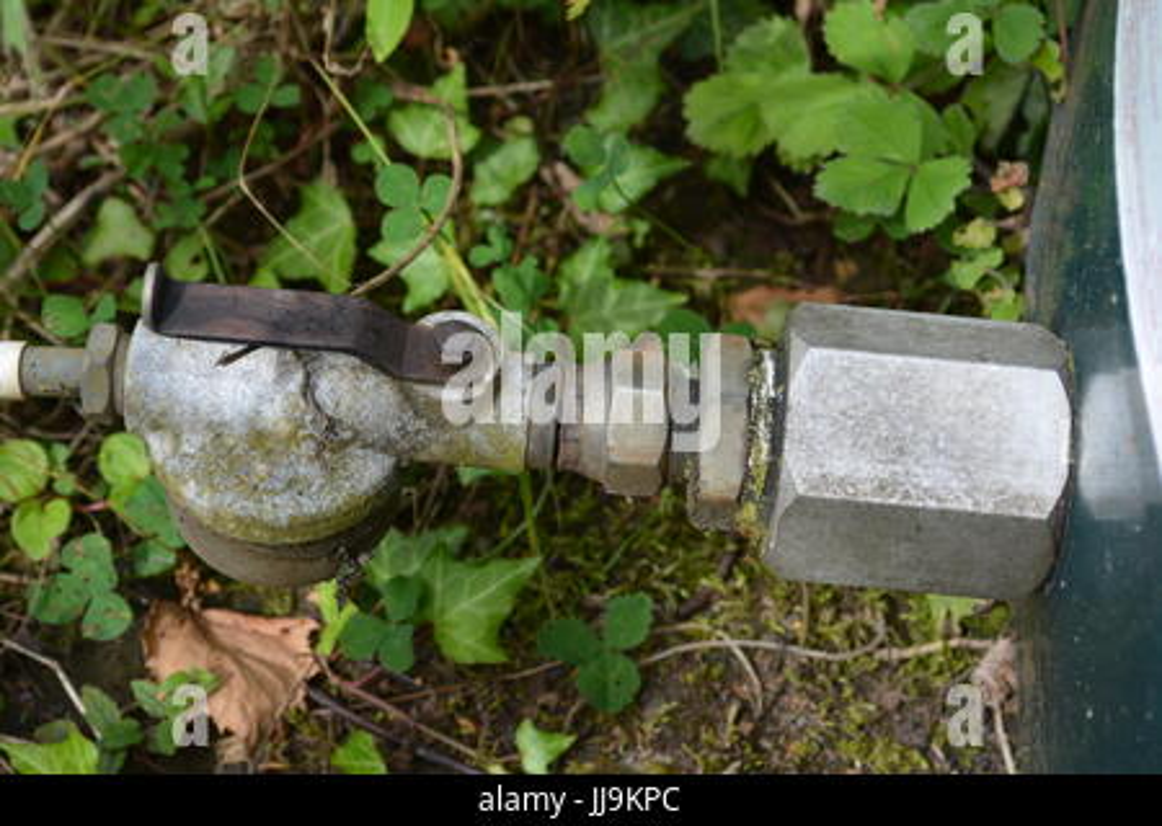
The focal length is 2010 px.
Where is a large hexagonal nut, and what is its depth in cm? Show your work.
Pixel: (920, 453)
Opposite edges: (778, 429), (1067, 478)
Size in the image = sqrt((1067 - 778)**2 + (478 - 429)**2) = 293 px
Real size ~ 5.6 cm
Depth = focal length * real size / size in the image = 2010 * 5.6 / 293 = 38.4 cm
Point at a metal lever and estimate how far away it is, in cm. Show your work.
Pixel: (298, 323)
Opposite edges: (143, 295), (463, 362)
Size in the image = sqrt((463 - 143)**2 + (362 - 295)**2) = 327 px
Real size ~ 6.1 cm
Depth = focal length * real size / size in the image = 2010 * 6.1 / 327 = 37.5 cm
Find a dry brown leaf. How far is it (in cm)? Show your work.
Pixel: (236, 664)
Opposite edges: (145, 618), (300, 700)
Size in the image = sqrt((300 - 145)**2 + (700 - 618)**2) = 175 px
Real size ~ 4.0 cm
Depth = focal length * real size / size in the image = 2010 * 4.0 / 175 = 45.9 cm
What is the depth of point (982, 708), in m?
0.456
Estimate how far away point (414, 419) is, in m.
0.388
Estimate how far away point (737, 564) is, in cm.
47.0
